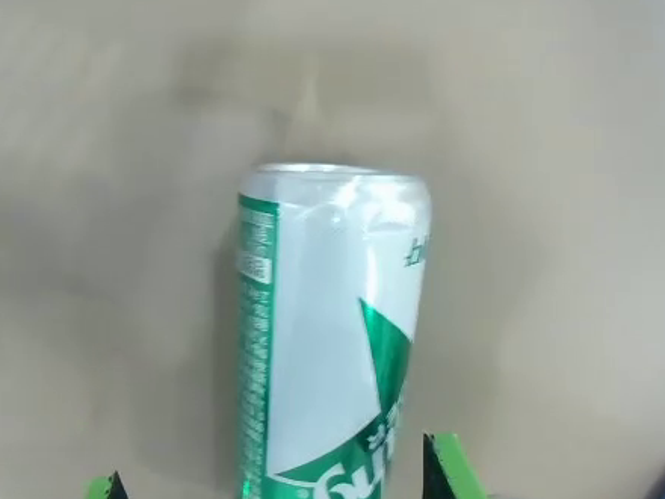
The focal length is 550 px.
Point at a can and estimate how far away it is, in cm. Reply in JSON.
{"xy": [330, 387], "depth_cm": 14.8}
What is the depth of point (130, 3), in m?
0.16
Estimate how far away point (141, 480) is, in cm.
21.8
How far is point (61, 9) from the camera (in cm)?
15.9
